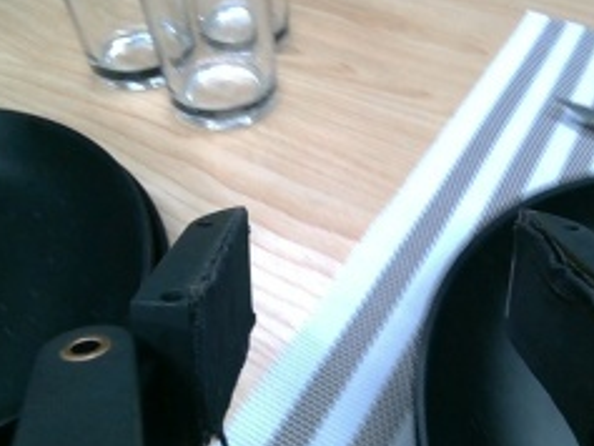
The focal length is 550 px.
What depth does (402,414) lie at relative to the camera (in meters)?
0.176

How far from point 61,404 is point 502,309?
0.156 metres

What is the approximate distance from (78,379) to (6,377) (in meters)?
0.129

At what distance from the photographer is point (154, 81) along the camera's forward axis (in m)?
0.310

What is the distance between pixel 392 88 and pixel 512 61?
0.078 meters

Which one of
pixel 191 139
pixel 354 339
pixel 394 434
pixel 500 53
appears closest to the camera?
pixel 394 434

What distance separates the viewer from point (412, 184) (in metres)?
0.248

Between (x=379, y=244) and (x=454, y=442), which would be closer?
(x=454, y=442)

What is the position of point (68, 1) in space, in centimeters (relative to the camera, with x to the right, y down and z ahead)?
(-11.3, -11.1, 28.2)

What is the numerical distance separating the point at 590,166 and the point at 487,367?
0.133 meters

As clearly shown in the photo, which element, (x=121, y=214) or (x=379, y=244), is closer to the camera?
(x=121, y=214)

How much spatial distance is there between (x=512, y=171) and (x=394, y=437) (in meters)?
0.141

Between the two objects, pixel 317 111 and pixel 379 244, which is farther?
pixel 317 111

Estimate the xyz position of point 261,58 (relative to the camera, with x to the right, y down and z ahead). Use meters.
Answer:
(-0.016, -0.079, 0.266)

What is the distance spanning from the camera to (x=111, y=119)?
0.295 meters

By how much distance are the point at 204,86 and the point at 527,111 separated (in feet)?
0.547

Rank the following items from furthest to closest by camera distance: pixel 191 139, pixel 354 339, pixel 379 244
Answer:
pixel 191 139, pixel 379 244, pixel 354 339

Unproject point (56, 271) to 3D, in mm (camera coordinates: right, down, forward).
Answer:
(-86, 18, 201)

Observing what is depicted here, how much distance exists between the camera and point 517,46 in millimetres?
322

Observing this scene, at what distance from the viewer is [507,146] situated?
0.262 metres

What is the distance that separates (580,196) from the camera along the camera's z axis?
20.3 cm

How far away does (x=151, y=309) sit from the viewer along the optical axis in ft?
0.251

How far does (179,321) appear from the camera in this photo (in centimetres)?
7.6
